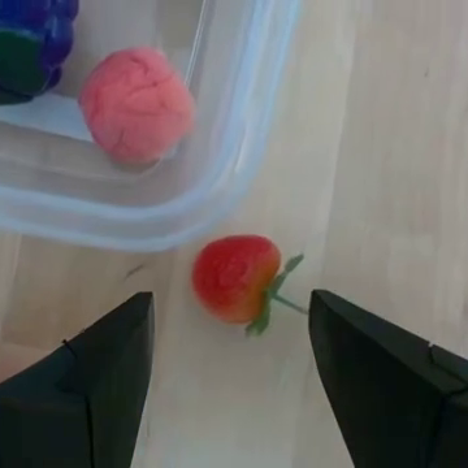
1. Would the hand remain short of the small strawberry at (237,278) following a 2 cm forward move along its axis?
No.
